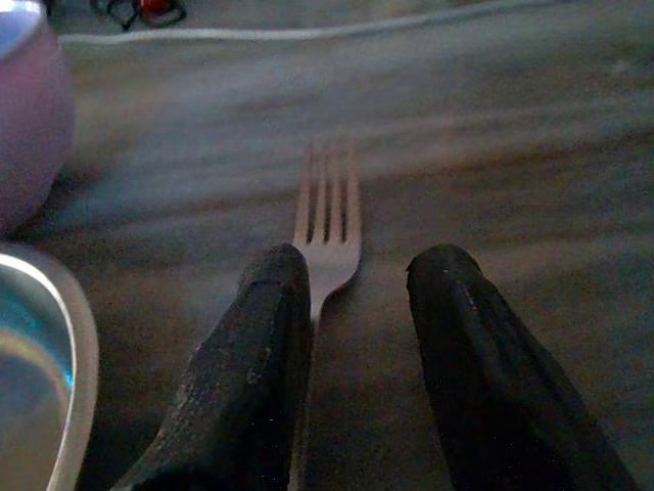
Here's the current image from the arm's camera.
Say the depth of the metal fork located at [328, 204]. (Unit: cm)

13.9 cm

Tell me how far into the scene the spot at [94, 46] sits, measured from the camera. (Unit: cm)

28.9 cm

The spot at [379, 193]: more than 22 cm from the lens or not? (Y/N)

N

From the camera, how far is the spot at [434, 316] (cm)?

8.9 cm

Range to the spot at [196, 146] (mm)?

177 mm

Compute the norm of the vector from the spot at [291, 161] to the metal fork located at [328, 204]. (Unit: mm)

31 mm

